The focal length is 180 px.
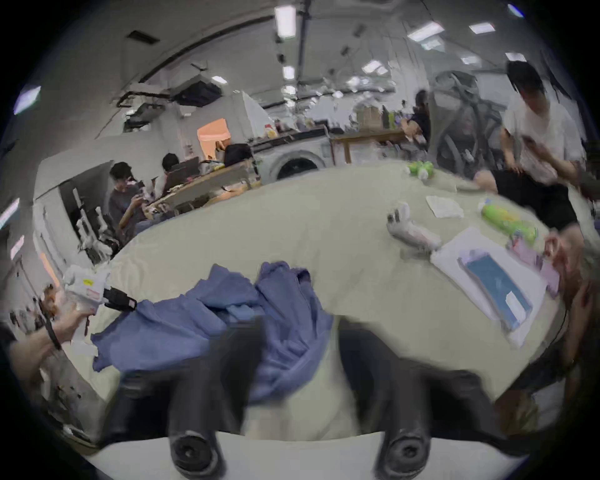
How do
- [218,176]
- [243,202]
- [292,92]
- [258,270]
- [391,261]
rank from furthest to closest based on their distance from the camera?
[292,92] → [218,176] → [243,202] → [258,270] → [391,261]

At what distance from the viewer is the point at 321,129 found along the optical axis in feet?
3.819

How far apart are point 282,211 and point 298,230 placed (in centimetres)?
15.8

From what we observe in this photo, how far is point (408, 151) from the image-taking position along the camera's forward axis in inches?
38.27

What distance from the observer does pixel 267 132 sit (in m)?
1.313

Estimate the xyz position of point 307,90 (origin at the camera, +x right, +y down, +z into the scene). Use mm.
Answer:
(328, -6545, 5959)

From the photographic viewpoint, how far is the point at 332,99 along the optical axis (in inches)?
244.95

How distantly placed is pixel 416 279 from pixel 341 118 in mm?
8595

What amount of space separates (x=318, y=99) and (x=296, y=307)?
343.75 inches

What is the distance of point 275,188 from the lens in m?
0.897

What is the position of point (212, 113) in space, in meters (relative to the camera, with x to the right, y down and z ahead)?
(-2.987, -4.328, 4.579)

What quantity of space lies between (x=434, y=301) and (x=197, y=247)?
23.67 inches

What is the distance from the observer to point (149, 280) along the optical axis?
405mm

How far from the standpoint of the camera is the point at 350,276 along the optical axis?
26.3cm

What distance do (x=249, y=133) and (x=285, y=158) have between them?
5.218 metres

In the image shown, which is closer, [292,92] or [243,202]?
[243,202]

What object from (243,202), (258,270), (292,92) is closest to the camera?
(258,270)

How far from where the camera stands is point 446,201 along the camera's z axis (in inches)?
13.99

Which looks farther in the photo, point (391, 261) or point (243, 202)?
point (243, 202)

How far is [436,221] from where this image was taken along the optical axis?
0.313 m

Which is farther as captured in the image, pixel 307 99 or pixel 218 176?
pixel 307 99

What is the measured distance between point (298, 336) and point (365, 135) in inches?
55.28

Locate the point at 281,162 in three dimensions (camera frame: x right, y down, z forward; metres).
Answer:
(-0.143, -0.592, 1.274)
